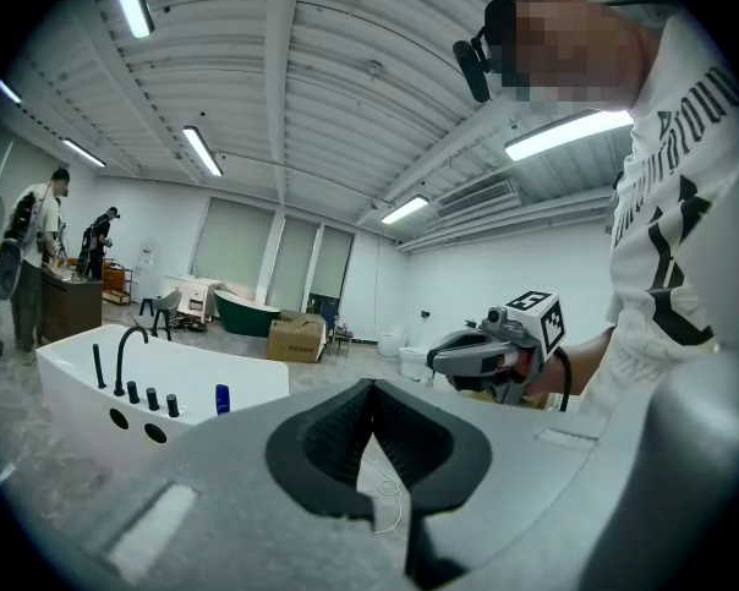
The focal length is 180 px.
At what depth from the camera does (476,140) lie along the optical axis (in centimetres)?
137.7

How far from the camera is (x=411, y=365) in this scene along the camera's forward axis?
3000 millimetres

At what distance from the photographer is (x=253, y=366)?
3.681 ft

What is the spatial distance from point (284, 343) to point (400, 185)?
9.127 ft

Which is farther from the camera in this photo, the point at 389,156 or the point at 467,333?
the point at 389,156

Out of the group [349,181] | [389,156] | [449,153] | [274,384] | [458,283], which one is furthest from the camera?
[458,283]

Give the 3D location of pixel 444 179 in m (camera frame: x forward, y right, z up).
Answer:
(2.174, 1.030, 1.588)

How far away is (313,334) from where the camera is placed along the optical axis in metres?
2.664

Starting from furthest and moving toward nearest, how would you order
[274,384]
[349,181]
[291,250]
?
[291,250] > [349,181] > [274,384]

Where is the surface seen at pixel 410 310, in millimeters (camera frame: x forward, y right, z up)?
(4417, 995, -358)

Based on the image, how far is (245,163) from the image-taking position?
2.371 m

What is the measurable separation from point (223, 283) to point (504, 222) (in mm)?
5293

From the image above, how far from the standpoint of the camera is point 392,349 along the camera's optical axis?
12.961 feet

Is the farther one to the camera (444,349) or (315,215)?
(315,215)

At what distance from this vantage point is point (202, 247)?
314.8 cm

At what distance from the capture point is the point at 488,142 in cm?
136.1

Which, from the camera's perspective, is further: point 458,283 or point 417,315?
point 417,315

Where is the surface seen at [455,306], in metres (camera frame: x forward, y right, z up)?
(3.220, 1.586, -0.205)

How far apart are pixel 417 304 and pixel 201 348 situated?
4151 mm

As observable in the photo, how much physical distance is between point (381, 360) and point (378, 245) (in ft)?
9.183

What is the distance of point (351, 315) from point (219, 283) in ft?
10.106

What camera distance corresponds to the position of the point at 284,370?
1202 mm

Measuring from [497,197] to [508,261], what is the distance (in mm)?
1011
